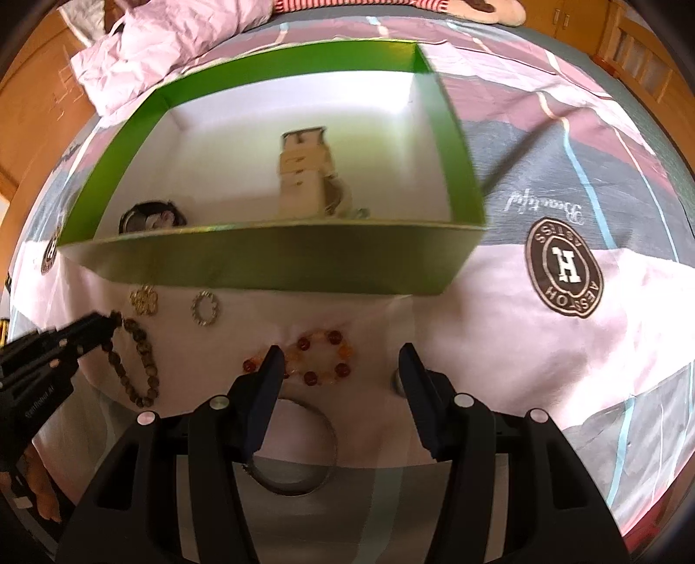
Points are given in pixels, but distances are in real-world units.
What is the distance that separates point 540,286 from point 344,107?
0.234 m

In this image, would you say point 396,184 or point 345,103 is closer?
point 396,184

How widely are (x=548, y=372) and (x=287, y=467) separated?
167mm

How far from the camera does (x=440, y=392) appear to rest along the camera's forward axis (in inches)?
3.22

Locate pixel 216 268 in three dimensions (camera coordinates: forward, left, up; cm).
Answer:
(12.9, 6.6, 0.8)

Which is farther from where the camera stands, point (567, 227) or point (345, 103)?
point (345, 103)

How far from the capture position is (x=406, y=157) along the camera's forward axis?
0.191 m

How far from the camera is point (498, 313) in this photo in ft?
0.467

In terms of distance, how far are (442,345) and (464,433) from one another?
8.1 centimetres

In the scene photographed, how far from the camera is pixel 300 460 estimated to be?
0.123 m

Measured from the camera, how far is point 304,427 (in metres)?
0.130

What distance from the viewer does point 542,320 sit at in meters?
0.137

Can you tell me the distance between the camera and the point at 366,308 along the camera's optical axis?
15.1cm

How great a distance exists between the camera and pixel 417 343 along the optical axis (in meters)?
0.142

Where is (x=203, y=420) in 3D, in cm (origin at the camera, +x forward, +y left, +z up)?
(6.4, 4.2, -4.1)

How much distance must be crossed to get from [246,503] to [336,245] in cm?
15.9

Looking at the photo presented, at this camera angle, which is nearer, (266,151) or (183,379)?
(183,379)
